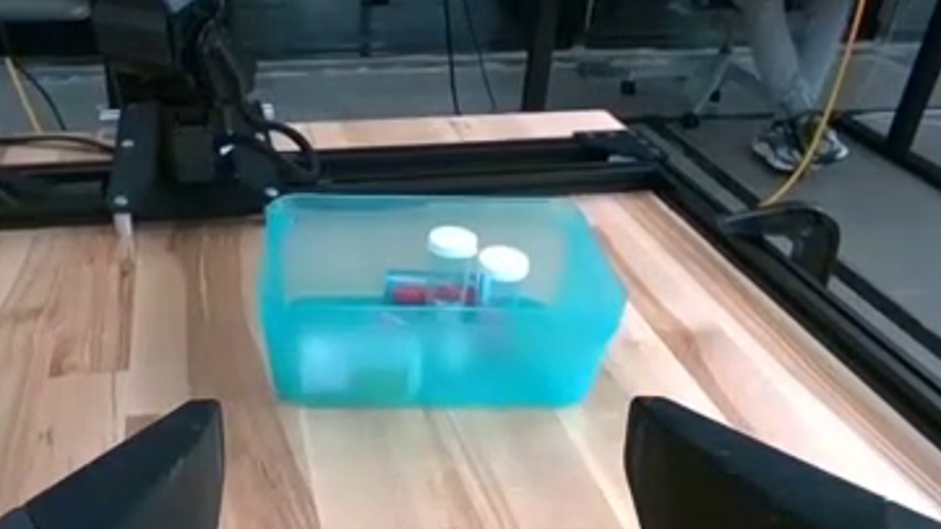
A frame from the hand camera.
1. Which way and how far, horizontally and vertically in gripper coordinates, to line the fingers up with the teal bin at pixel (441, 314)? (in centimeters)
right by 3.0 / down by 9.8
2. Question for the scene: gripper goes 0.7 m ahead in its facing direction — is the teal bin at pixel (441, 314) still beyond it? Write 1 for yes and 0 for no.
0
